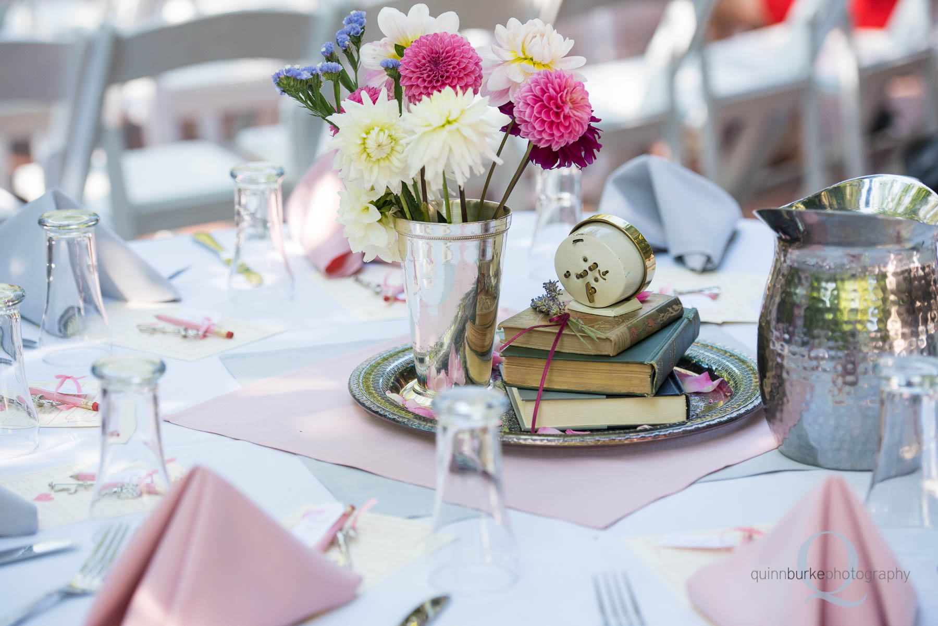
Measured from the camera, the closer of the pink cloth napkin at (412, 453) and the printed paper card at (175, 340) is the pink cloth napkin.
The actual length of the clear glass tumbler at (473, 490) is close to 0.135 m.
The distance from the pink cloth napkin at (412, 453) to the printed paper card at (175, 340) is 0.381 m.
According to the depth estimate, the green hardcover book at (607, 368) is 1.120 m from the camera.
